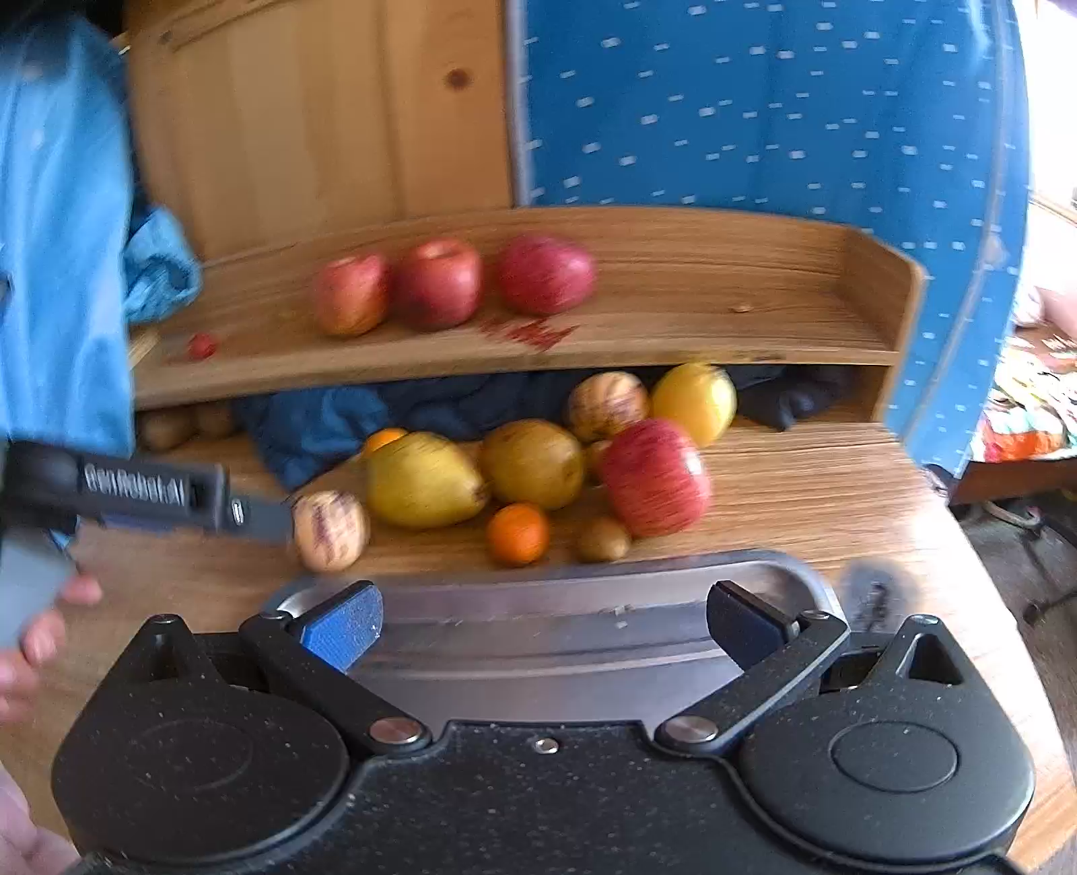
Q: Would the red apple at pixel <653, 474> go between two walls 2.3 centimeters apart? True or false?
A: False.
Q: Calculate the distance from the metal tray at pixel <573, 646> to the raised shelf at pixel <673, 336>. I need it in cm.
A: Roughly 21.0 centimeters in a straight line.
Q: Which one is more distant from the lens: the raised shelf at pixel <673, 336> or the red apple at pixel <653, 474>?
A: The raised shelf is the more distant one.
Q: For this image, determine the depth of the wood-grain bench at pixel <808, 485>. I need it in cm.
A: The depth is 30.2 centimeters.
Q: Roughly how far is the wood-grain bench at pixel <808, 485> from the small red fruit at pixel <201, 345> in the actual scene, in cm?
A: Around 47.7 centimeters.
